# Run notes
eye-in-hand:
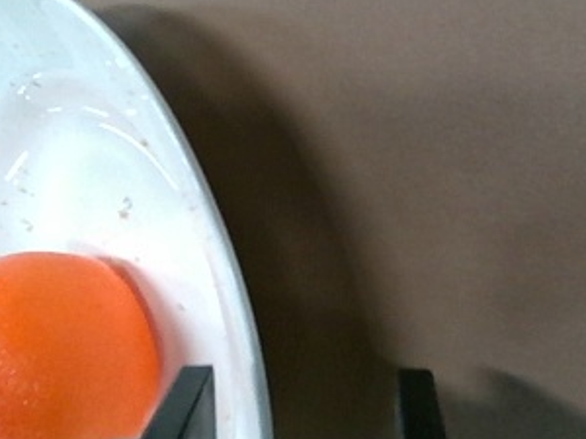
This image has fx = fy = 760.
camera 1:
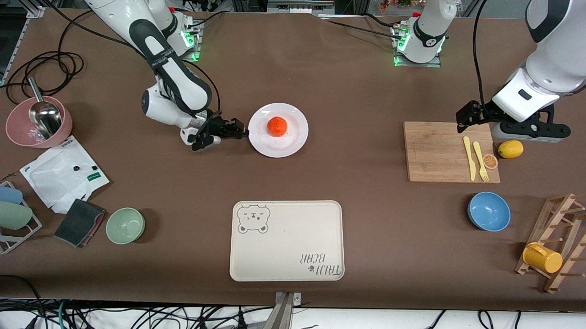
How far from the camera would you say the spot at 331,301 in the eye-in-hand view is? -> 20.2 cm
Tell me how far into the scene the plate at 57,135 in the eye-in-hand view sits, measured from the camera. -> 26.3 cm
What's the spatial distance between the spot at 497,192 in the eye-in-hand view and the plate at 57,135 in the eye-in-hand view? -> 16.3 cm
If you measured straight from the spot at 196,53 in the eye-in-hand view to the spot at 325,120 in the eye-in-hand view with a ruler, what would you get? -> 5.3 cm
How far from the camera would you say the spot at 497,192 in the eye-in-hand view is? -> 15.9 cm
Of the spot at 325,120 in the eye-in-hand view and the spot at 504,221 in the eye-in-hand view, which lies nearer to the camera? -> the spot at 504,221 in the eye-in-hand view
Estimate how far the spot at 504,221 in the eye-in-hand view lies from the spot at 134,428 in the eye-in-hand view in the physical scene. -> 13.8 cm
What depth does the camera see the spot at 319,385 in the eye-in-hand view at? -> 21.1 cm
